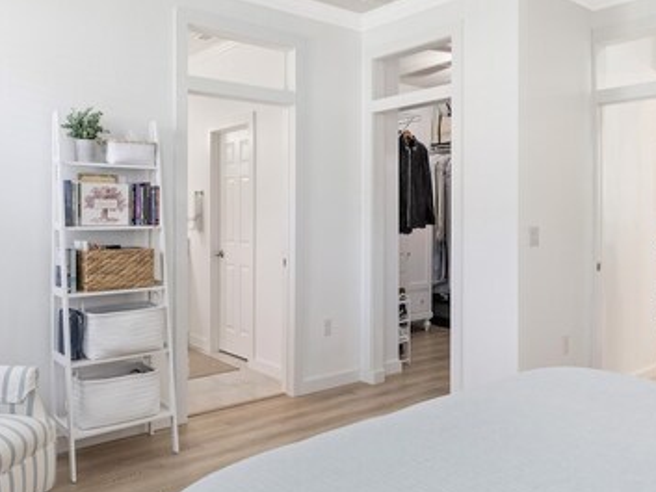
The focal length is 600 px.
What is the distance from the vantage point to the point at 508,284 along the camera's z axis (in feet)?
11.6

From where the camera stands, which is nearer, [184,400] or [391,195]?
[184,400]

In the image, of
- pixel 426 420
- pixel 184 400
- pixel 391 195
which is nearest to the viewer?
pixel 426 420

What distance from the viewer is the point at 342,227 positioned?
4352mm

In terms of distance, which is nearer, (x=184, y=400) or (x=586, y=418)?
(x=586, y=418)

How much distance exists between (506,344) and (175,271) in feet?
6.46

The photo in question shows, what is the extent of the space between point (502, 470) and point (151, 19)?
120 inches

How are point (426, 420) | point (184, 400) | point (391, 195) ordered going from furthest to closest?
point (391, 195), point (184, 400), point (426, 420)

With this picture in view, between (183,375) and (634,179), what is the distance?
328 centimetres

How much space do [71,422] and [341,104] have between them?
2.67 meters

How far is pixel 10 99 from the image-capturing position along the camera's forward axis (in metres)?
2.91

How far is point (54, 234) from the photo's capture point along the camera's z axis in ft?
10.0

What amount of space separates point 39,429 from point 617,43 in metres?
4.00

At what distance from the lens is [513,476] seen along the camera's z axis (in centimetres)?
125

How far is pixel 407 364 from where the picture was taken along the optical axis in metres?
5.04

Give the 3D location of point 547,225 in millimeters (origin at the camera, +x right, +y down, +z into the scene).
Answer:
(1310, -128, 3671)

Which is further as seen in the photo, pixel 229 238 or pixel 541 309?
pixel 229 238

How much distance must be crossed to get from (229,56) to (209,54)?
0.77ft

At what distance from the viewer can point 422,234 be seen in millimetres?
6428

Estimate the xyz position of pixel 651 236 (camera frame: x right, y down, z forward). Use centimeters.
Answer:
(232, -7, 443)

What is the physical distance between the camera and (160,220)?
3.26 meters

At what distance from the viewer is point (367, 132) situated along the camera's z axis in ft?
14.4

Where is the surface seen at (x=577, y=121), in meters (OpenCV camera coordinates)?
(1.57, -0.79, 3.84)
